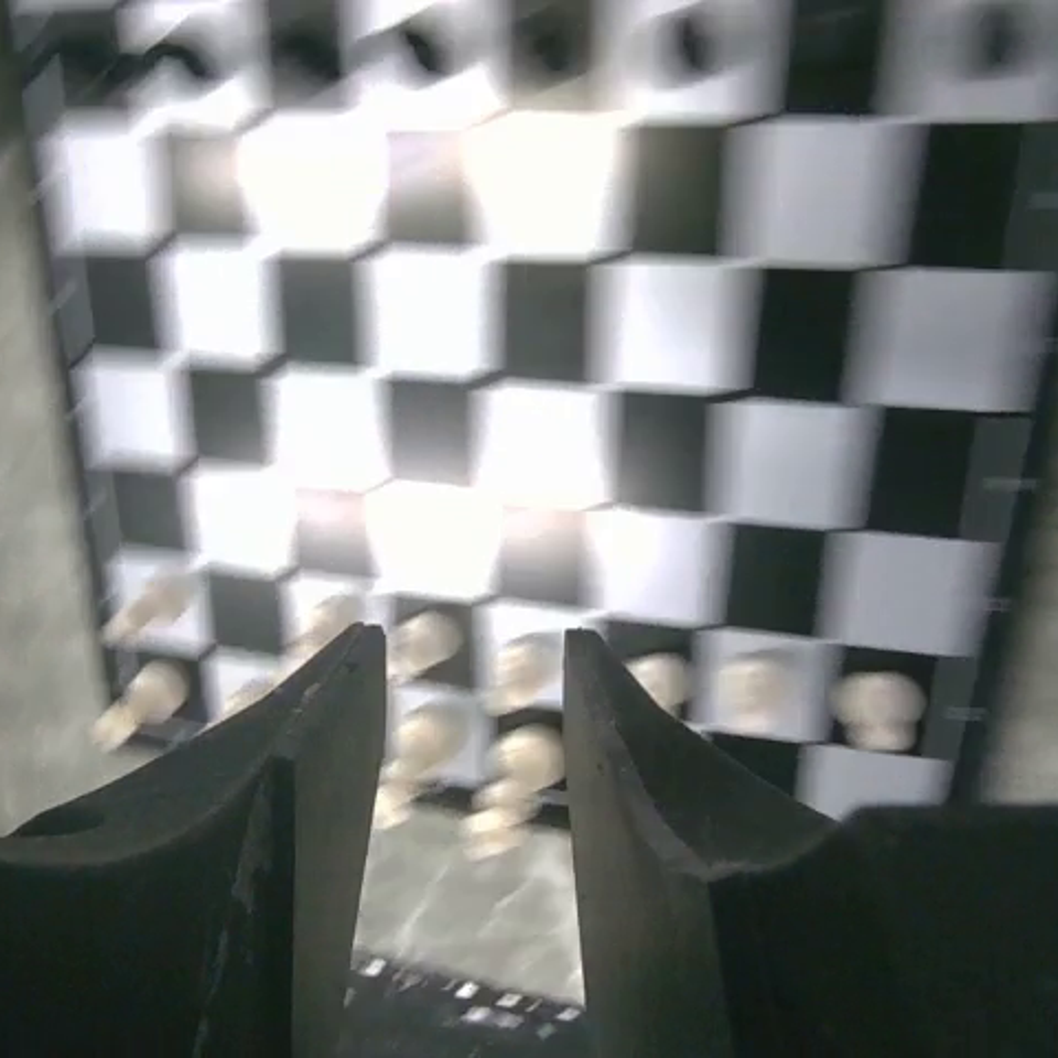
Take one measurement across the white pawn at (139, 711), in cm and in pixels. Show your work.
True span ≈ 3.2 cm
Edges: (106, 750), (176, 670)
Span in pixels = √((176 - 106)² + (750 - 670)²) = 106 px
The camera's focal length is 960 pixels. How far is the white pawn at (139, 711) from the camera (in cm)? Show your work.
Depth = focal length × true span / span in pixels = 960 × 3.2 / 106 = 29.0 cm
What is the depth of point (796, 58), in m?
0.209
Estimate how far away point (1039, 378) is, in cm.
21.9
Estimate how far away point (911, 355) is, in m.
0.224
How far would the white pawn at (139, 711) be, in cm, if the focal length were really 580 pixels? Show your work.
Depth = focal length × true span / span in pixels = 580 × 3.2 / 106 = 17.5 cm
